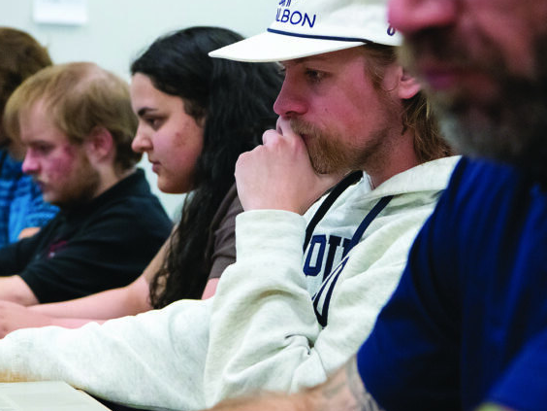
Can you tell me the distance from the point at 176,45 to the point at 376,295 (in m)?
0.95

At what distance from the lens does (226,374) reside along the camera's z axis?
45.5 inches

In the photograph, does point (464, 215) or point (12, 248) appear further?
point (12, 248)

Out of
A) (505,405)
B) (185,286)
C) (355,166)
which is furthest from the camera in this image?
(185,286)

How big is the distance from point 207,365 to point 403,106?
0.45 m

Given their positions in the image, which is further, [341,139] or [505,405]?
[341,139]

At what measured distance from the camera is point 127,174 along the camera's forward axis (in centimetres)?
238

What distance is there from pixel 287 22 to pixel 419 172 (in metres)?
0.29

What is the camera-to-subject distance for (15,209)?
2.90 meters

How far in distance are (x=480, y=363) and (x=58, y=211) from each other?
2.14 metres

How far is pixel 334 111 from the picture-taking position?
137cm

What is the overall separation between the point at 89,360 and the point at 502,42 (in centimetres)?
89

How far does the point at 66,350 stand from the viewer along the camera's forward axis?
4.30ft

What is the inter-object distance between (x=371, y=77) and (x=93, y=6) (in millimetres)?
3078

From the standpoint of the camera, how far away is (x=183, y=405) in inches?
52.1

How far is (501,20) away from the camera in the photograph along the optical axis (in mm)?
558

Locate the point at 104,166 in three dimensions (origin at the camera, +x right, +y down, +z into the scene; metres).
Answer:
(-0.42, -0.10, 2.34)

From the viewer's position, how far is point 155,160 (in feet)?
6.45

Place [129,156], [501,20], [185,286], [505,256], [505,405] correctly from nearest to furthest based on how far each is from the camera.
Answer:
1. [505,405]
2. [501,20]
3. [505,256]
4. [185,286]
5. [129,156]

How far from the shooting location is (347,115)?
53.4 inches

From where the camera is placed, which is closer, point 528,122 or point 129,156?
point 528,122

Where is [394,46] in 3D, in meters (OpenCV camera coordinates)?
(0.17, -0.22, 1.32)

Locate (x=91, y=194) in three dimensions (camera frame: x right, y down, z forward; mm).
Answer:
(-449, -26, 2360)
